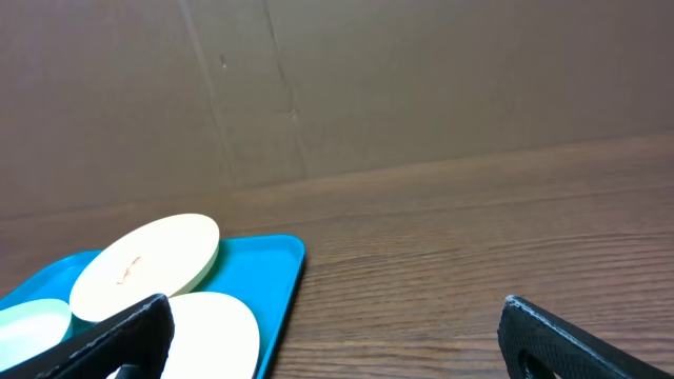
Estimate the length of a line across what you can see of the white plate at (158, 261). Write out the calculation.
Real size ≈ 18.7 cm
Opposite edges: (71, 290), (218, 240)
Size in pixels = √((218 - 71)² + (290 - 240)²) = 155 px
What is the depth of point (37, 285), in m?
0.485
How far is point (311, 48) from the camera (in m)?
0.552
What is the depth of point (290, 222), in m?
0.510
